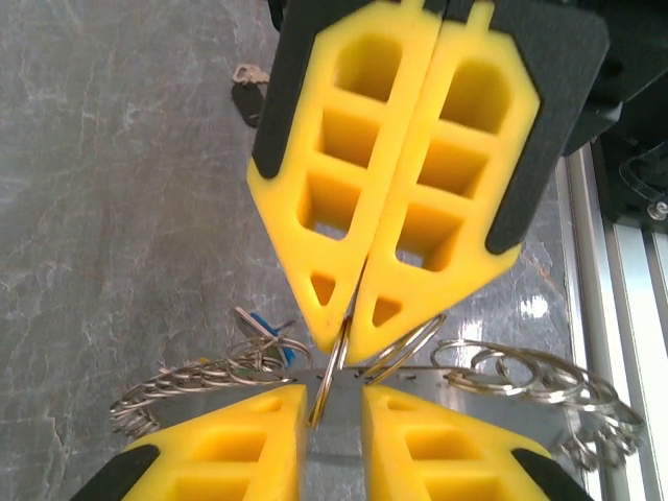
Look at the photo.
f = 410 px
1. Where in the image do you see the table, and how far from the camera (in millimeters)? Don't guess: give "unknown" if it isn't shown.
(105, 209), 268mm
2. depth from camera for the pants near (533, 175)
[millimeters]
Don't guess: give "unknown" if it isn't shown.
unknown
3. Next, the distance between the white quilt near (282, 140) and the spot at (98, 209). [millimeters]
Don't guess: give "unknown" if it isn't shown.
unknown
